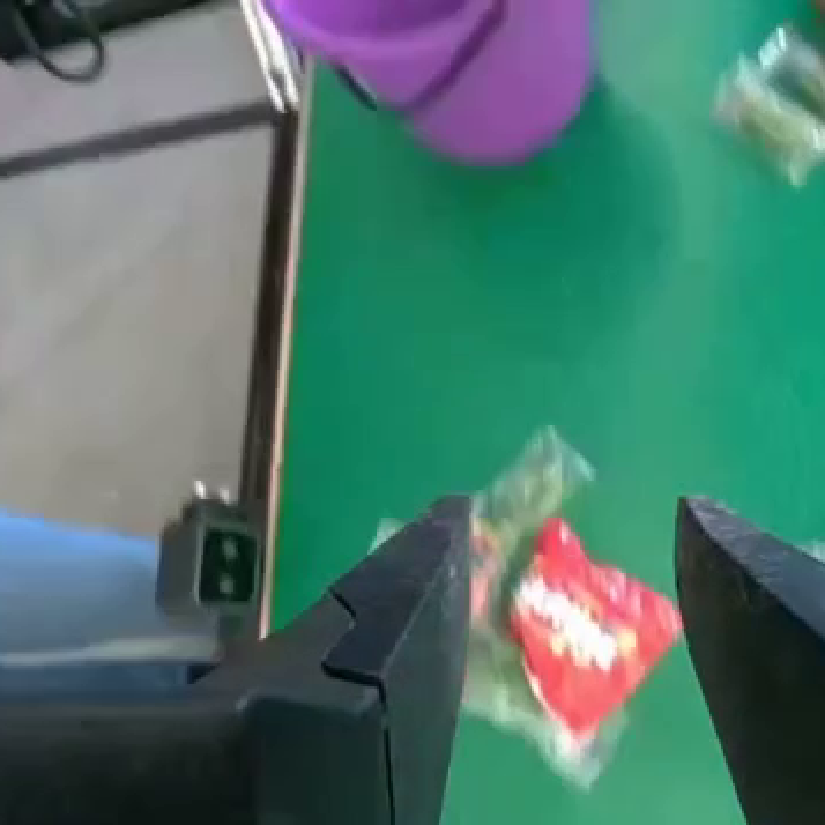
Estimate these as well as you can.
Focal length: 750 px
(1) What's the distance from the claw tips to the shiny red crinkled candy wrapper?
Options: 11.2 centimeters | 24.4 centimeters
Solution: 24.4 centimeters
